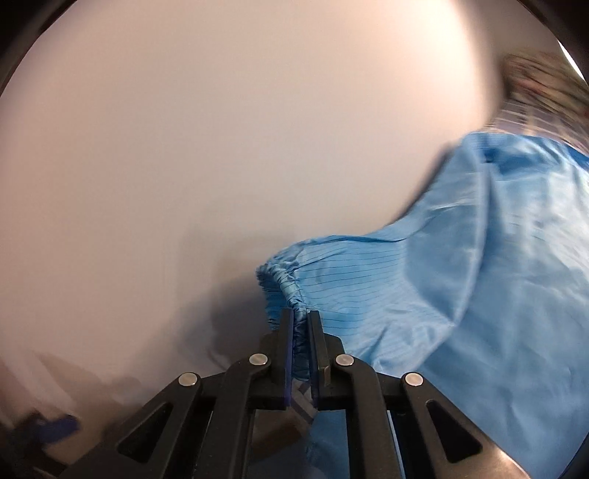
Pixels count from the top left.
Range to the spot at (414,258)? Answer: 6.9 inches.
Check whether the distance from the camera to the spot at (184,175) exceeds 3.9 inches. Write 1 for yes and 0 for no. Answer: 1
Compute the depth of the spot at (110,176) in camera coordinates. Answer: 5.6 inches.
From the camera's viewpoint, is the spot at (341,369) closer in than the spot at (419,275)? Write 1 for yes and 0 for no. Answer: 1
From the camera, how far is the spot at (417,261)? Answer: 6.9 inches.
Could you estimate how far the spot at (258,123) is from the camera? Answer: 7.4 inches.
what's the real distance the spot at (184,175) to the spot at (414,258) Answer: 8.3 inches.
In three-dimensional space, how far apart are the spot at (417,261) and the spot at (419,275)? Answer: 0.5 inches.
